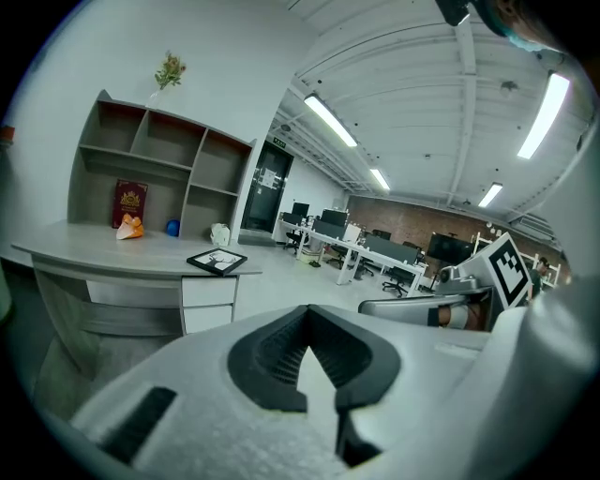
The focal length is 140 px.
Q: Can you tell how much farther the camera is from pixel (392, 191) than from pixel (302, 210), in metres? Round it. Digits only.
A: 0.9
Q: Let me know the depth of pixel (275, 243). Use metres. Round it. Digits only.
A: 3.8
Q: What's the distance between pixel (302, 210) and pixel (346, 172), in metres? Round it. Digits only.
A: 2.0
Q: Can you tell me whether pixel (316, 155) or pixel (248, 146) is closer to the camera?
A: pixel (248, 146)
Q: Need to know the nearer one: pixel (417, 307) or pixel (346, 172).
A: pixel (417, 307)
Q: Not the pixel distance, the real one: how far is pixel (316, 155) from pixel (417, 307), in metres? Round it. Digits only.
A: 4.4
